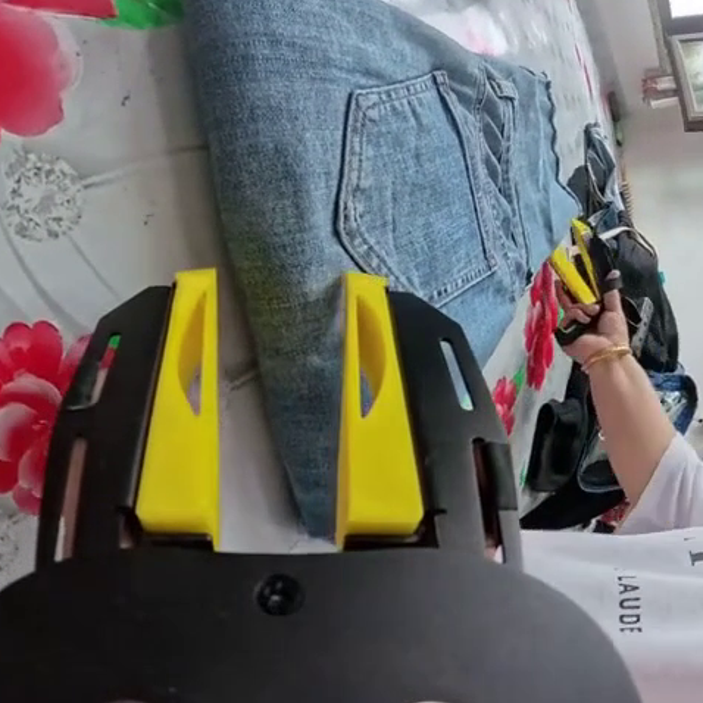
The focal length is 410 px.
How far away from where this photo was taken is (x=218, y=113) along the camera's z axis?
15.2 centimetres

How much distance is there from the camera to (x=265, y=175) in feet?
0.543

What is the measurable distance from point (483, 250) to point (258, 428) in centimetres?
20.7

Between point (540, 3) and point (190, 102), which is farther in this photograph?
point (540, 3)

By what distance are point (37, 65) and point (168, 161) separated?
0.074 m

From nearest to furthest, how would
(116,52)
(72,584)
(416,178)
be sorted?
1. (72,584)
2. (116,52)
3. (416,178)

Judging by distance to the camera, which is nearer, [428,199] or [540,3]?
[428,199]

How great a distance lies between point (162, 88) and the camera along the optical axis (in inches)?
5.96

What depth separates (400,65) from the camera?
0.724 ft

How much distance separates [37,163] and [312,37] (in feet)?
0.470

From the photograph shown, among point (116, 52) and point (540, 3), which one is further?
point (540, 3)

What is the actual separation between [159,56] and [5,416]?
0.577 feet

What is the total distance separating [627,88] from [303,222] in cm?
281.0

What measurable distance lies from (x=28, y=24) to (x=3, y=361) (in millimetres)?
140

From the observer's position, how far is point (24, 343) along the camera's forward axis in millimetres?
130

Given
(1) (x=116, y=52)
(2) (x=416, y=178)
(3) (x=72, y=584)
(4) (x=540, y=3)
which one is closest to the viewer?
(3) (x=72, y=584)

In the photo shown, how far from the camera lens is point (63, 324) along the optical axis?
0.141m

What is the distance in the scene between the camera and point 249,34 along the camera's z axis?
0.463ft

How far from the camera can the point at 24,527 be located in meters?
0.136

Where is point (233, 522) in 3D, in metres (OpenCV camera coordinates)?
(-0.065, 0.102, 0.228)

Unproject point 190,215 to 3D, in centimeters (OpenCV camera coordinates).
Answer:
(-7.6, -6.3, 17.8)

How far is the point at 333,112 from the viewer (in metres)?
0.181

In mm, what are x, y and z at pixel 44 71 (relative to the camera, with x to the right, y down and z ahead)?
(-122, -109, 109)
